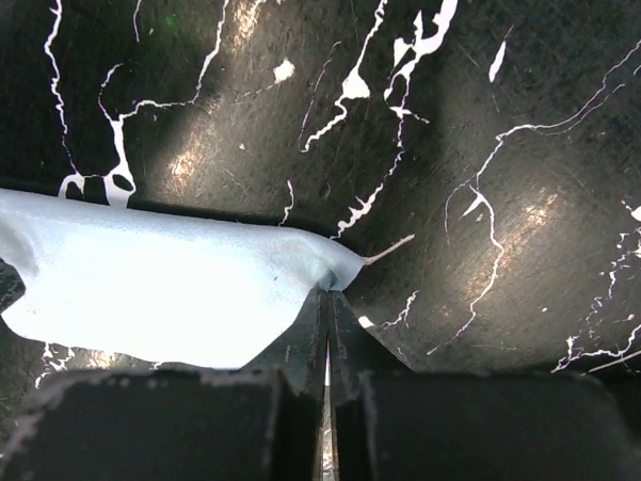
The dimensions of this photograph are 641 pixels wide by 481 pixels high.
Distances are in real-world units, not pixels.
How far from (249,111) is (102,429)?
4.27 inches

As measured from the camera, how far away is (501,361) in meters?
0.156

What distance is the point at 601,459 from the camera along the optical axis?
0.096 feet

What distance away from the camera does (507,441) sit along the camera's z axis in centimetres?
3.0

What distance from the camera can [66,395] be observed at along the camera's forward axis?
0.033m

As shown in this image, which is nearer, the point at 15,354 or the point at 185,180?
the point at 185,180

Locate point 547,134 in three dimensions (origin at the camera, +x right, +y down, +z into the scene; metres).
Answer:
(0.066, -0.031, 0.120)

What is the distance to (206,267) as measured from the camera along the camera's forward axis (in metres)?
0.147

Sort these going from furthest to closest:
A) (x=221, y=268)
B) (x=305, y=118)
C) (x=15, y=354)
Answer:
(x=15, y=354) > (x=221, y=268) > (x=305, y=118)

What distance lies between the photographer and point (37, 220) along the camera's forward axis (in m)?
0.145

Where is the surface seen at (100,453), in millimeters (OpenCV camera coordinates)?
(-16, 15, 30)

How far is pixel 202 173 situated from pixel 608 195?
12.8 cm

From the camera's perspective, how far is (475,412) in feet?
0.103

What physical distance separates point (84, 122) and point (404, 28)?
0.101m

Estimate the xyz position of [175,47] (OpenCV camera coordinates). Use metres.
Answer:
(-0.042, -0.055, 0.120)

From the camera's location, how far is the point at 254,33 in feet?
0.382

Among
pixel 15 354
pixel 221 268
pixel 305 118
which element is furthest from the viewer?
pixel 15 354

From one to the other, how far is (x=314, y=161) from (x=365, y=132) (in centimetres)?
1.8

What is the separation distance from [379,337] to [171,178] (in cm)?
9.3

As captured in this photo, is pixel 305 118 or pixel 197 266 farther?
pixel 197 266

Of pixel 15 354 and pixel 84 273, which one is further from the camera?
pixel 15 354

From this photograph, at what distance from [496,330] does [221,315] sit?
0.333 feet

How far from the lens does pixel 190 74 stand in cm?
12.3
